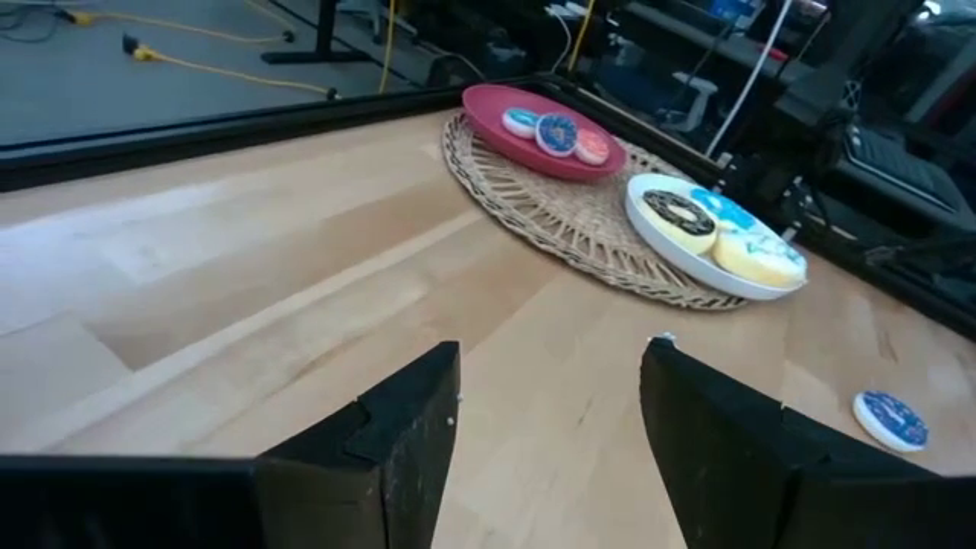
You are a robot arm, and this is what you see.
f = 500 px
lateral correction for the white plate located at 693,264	right
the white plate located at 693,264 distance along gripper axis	12.5 inches
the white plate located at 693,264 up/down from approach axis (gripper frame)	down 3.2 inches
